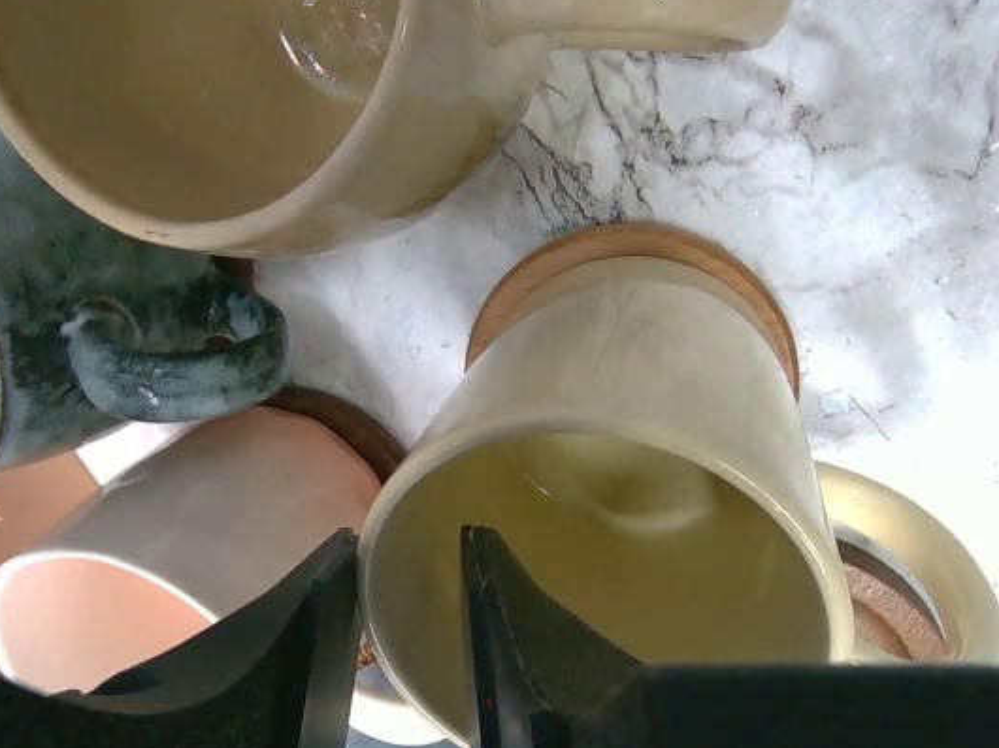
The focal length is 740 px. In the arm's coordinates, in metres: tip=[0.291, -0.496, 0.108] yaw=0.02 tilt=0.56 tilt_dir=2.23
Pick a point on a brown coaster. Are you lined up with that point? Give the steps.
Brown coaster: at (509, 302)
Going straight down, the gripper lands at: (412, 544)
Error right in the image ≈ -0.001 m
Error up in the image ≈ 0.032 m
Image right, in the arm's axes = (cos(yaw), sin(yaw)) = (cos(0.02), sin(0.02)) = (1.000, 0.020)
Image up, in the arm's axes = (-sin(yaw), cos(yaw)) = (-0.020, 1.000)
Move = error right × image right + error up × image up = -0.001 × (1.000, 0.020) + 0.032 × (-0.020, 1.000) = (-0.002, 0.032) m
Goal = tip + move = (0.291, -0.496) + (-0.002, 0.032) = (0.289, -0.464) m
Distance to move = √((-0.002)² + 0.032²) = 0.032 m
Lined up (within 0.02 m)? 0.032 ≥ 0.02, so no
